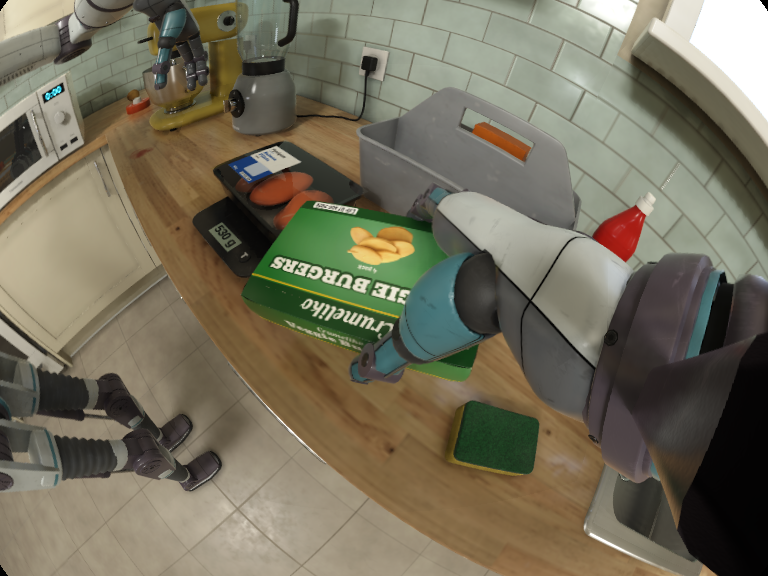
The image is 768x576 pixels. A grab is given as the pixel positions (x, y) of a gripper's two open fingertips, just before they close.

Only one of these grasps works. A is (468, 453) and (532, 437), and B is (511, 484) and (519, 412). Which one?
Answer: B

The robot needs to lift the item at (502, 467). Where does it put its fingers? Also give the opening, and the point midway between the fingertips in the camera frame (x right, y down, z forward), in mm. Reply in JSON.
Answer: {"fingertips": [[481, 480], [491, 403]], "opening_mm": 89, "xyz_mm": [111, 165, 263]}

